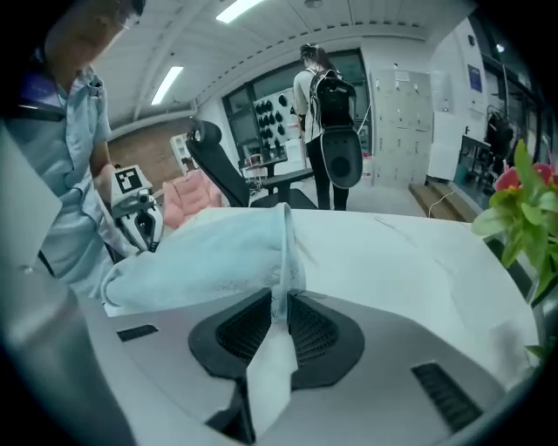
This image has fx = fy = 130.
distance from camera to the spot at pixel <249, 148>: 3.35 m
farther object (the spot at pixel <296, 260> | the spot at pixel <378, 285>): the spot at pixel <296, 260>
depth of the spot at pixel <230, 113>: 2.87 m
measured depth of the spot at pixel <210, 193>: 1.32 m
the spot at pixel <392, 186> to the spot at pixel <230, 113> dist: 4.24 m
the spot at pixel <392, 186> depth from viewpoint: 1.77 m
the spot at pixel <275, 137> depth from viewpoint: 2.91 m
